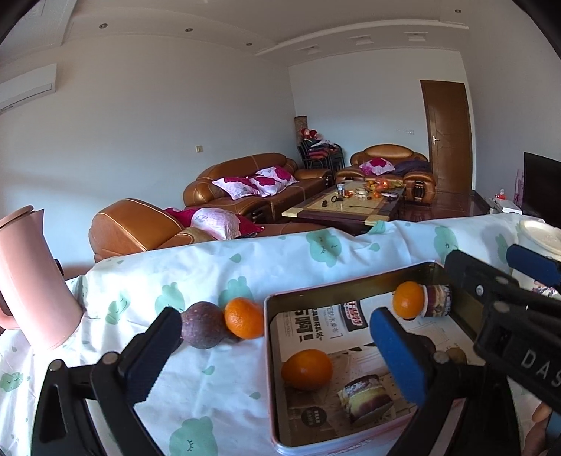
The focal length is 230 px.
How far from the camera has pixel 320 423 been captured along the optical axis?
0.387 ft

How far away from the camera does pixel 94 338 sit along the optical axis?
197mm

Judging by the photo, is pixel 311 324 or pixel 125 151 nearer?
pixel 311 324

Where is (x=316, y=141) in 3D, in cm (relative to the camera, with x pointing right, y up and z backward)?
(66.4, 162.1, -398.2)

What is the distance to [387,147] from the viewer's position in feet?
11.326

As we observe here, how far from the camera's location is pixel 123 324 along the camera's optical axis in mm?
232

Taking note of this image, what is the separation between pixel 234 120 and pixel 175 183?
1381 mm

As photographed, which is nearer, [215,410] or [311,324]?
[215,410]

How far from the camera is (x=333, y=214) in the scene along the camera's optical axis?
155.8cm

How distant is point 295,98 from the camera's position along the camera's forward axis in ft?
13.938

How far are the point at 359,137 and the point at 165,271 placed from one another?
4.362 meters

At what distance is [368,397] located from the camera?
10.8 centimetres

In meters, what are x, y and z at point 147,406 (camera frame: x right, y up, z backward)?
(-0.121, -0.160, -0.131)

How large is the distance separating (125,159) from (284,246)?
2.390 meters

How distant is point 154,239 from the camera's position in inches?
39.41

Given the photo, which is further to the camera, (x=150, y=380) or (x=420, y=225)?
(x=420, y=225)

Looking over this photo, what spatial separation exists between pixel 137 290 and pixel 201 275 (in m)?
0.105
